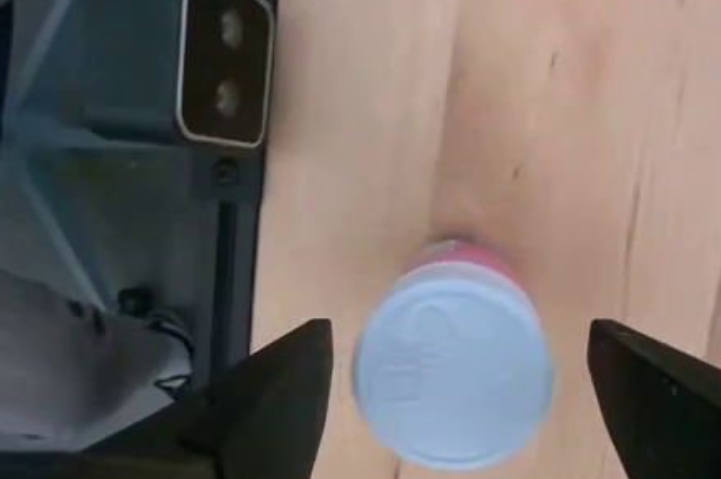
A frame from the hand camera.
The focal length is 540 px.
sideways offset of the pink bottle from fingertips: left 4 millimeters
